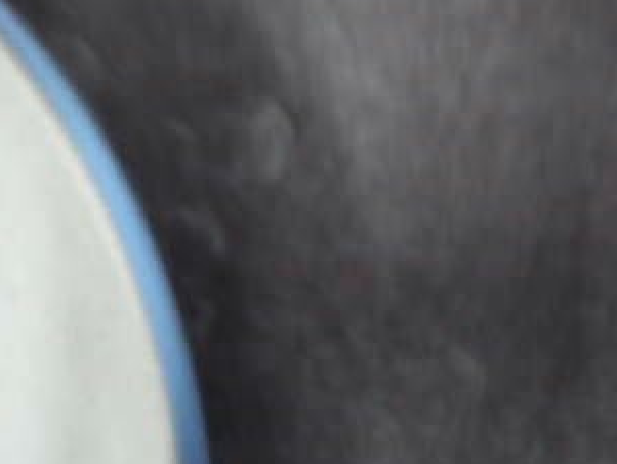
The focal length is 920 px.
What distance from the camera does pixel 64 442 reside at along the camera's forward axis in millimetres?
129

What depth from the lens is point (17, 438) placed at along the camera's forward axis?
132mm

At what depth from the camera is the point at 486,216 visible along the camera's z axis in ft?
0.503

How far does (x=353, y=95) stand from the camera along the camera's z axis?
6.26 inches

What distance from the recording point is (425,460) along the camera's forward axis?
149 mm

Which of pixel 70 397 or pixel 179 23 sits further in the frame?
pixel 179 23

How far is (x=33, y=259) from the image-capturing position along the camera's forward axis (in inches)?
5.21

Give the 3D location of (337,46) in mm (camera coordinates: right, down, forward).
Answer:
(5, -31, 161)

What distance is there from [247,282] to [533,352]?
4.7cm

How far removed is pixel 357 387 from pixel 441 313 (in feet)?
0.059

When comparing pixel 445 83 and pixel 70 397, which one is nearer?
pixel 70 397

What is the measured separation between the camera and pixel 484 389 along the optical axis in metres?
0.149

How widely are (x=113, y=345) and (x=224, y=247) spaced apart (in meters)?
0.036

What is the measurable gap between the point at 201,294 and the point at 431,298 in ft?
0.125

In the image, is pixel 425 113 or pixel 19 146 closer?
pixel 19 146

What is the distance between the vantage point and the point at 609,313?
14.8cm

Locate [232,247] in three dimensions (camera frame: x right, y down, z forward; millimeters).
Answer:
(-13, 3, 158)

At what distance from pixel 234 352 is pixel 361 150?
0.040 meters

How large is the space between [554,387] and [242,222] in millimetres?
56

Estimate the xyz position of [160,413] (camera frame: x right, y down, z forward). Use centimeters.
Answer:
(-2.0, 2.4, 12.2)

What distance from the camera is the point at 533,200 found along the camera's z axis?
15.3cm
